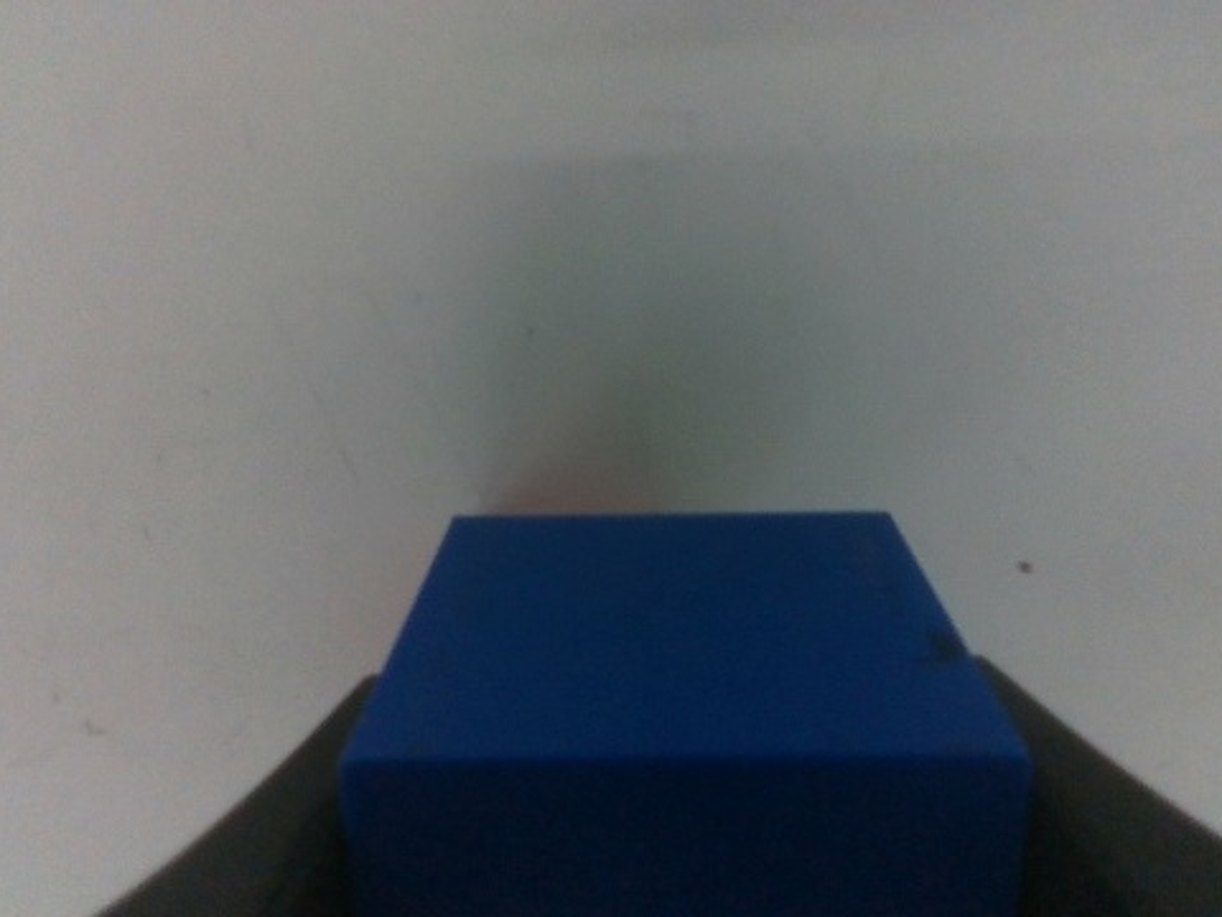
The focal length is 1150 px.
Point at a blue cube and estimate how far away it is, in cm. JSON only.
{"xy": [683, 729], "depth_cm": 14.0}
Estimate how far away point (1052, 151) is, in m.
0.321
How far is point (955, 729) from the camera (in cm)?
10.7
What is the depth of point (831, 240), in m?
0.312
